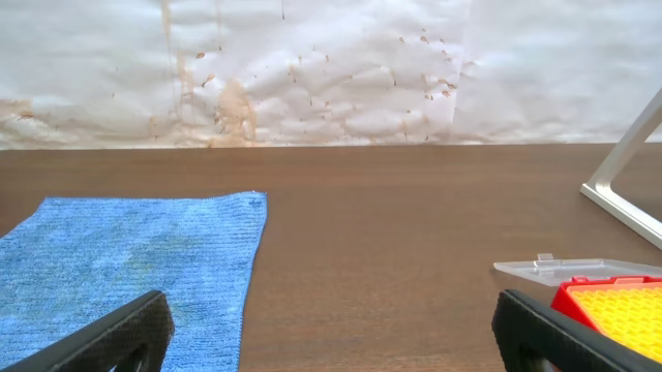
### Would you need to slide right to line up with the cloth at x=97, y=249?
no

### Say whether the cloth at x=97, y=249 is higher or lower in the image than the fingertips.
higher

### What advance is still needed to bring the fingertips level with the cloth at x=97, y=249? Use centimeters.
20.7 cm

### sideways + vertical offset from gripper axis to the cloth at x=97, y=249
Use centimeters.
26.0 cm to the left; 14.8 cm down

